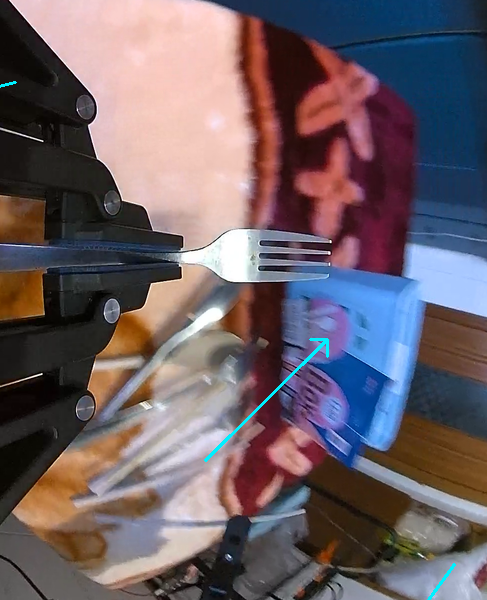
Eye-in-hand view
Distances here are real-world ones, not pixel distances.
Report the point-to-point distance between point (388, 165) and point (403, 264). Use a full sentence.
The segment joining point (388, 165) and point (403, 264) has a length of 18.9 centimetres.
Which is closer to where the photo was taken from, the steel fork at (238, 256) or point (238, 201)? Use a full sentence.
Weighing the steel fork at (238, 256) against point (238, 201) for camera distance, the nearer is the steel fork at (238, 256).
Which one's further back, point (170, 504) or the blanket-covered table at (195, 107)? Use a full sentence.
Between point (170, 504) and the blanket-covered table at (195, 107), the greater distance from the camera belongs to point (170, 504).
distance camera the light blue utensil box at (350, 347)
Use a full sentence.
The z-distance from the camera to the light blue utensil box at (350, 347) is 23.1 centimetres.
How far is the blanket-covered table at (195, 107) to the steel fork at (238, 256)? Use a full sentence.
The blanket-covered table at (195, 107) and the steel fork at (238, 256) are 10.6 centimetres apart.
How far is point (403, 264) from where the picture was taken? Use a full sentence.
The depth at point (403, 264) is 47.3 centimetres.
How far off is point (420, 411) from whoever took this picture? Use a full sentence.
In camera coordinates, point (420, 411) has a depth of 127.2 centimetres.
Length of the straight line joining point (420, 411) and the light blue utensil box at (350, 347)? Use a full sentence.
As the crow flies, point (420, 411) to the light blue utensil box at (350, 347) is 140.1 centimetres.
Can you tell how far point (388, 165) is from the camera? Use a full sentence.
Along the camera's viewing axis, point (388, 165) is 34.9 centimetres out.
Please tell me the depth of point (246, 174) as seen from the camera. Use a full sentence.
Point (246, 174) is at a depth of 20.3 centimetres.
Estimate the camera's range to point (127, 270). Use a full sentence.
Point (127, 270) has a depth from the camera of 8.9 centimetres.
